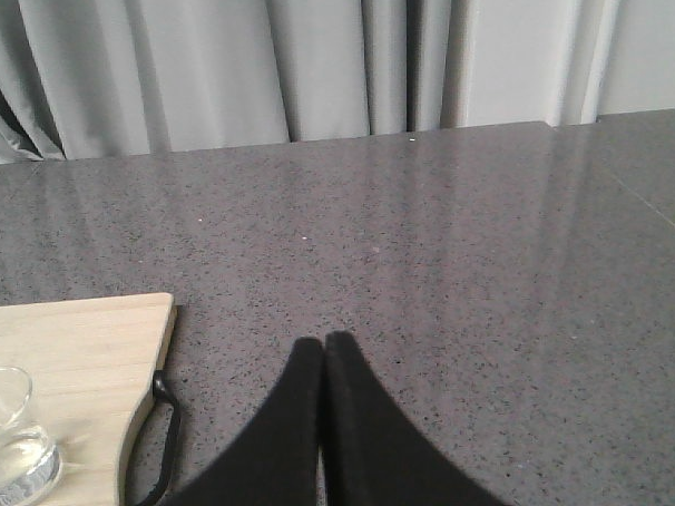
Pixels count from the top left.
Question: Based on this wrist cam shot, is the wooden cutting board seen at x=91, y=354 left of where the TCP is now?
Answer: yes

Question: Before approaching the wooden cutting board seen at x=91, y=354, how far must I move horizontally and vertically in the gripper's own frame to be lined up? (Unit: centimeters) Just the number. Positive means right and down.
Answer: -16.2, 14.6

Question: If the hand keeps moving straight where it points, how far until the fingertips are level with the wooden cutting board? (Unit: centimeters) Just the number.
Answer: 22.9

